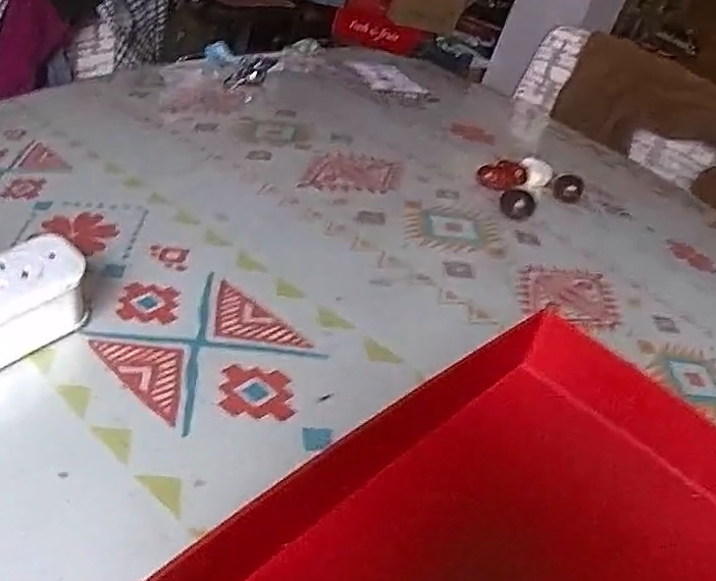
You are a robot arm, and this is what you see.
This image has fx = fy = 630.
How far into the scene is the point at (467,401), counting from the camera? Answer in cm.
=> Roughly 26.1 centimetres.
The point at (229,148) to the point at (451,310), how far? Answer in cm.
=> roughly 23.2 centimetres
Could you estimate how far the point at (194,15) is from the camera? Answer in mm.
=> Approximately 2964 millimetres.
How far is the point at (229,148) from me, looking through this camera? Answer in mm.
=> Maybe 462 millimetres.
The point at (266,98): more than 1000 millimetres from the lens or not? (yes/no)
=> No.
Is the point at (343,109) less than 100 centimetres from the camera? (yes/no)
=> Yes.
